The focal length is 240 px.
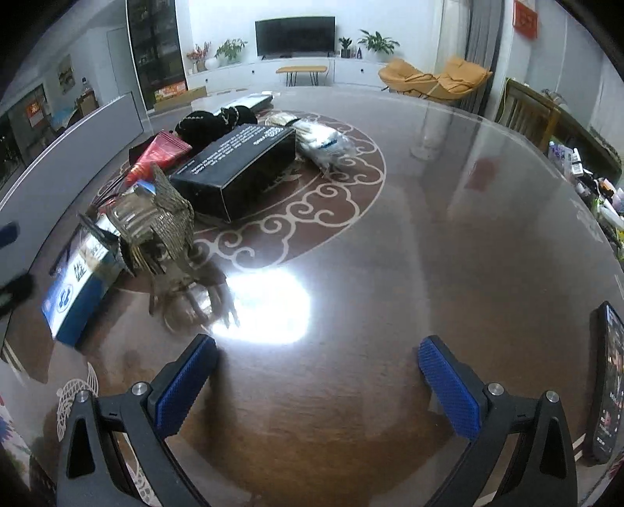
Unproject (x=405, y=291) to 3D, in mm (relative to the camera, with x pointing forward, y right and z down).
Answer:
(125, 49, 12)

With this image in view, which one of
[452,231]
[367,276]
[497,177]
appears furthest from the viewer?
[497,177]

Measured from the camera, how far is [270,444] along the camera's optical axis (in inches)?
3.19

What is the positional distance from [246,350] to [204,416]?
0.130 feet

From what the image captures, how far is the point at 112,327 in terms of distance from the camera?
10.9 centimetres

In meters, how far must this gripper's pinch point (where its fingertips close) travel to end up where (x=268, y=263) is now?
0.049

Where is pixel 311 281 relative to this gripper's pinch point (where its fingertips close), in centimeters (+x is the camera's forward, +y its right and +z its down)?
(0.0, -0.3, -3.0)

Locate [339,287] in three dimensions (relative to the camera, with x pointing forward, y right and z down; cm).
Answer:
(12.7, 1.3, 1.0)

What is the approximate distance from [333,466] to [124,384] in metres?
0.115

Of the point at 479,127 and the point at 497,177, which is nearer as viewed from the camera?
the point at 497,177

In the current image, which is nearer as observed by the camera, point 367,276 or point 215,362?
point 215,362

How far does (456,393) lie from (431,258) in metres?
0.091

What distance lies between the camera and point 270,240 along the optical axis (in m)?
0.147

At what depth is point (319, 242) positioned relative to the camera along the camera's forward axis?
146 mm

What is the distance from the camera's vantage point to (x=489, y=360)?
0.098 m

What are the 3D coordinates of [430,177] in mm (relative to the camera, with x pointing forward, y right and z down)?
(193, 106, -84)

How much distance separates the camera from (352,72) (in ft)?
5.861

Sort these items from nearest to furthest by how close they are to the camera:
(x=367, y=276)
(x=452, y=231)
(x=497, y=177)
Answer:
(x=367, y=276), (x=452, y=231), (x=497, y=177)

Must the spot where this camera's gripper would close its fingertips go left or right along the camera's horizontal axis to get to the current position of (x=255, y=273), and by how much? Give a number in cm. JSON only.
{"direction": "left", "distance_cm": 3.5}

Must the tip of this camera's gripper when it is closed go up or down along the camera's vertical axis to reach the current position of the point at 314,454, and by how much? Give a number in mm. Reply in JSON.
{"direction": "down", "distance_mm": 41}

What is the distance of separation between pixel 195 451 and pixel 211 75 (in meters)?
3.095

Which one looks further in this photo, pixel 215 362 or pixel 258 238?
pixel 258 238

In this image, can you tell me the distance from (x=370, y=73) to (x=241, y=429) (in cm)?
268.7

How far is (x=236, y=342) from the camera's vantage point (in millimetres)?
109

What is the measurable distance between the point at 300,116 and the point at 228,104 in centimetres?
14.3

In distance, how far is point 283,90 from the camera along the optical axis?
38.8cm

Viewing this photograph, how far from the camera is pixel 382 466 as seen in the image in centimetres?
7.3
